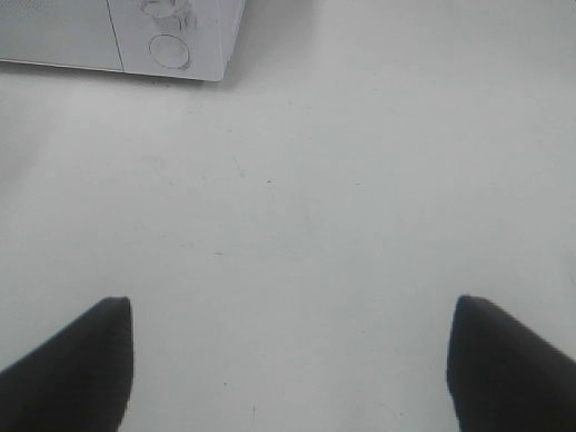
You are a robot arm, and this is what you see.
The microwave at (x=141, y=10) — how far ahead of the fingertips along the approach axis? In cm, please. 39.0 centimeters.
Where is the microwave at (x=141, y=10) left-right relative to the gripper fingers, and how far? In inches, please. Left 4.7 inches.
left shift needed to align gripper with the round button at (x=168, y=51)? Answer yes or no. Yes.
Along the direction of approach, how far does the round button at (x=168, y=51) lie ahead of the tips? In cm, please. 40.9 centimeters.
